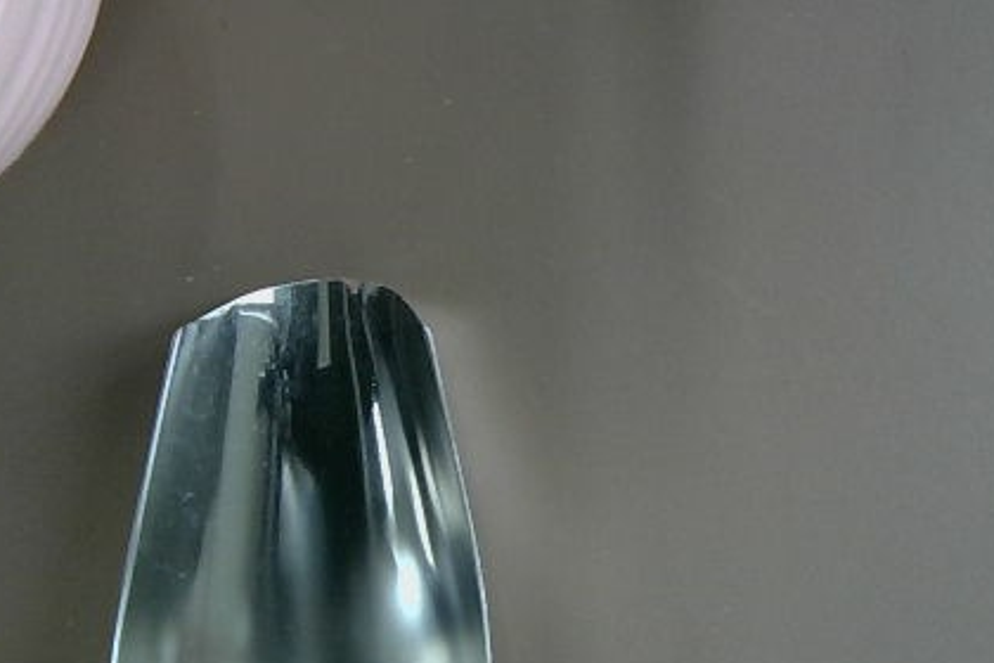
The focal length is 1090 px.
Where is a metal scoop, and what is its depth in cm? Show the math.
Location: (304, 649)
Edges: (126, 575), (479, 575)
Apparent size = 479 − 126 = 353 px
True size ≈ 9.1 cm
Distance from the camera = focal length × true size / apparent size = 1090 × 9.1 / 353 = 28.1 cm
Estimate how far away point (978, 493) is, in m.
0.297
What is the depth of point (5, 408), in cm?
31.4
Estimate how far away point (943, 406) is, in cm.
29.6
